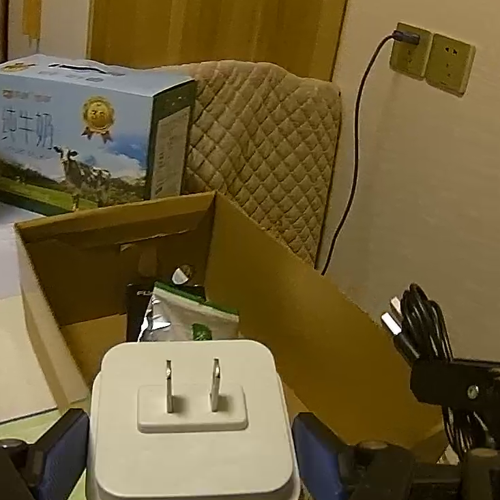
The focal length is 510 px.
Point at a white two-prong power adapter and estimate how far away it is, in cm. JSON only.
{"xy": [193, 458], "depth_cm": 12.6}
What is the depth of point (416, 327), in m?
0.22
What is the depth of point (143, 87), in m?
0.58
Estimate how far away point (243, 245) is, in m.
0.51
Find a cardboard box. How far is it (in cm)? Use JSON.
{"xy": [76, 134], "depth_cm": 62.0}
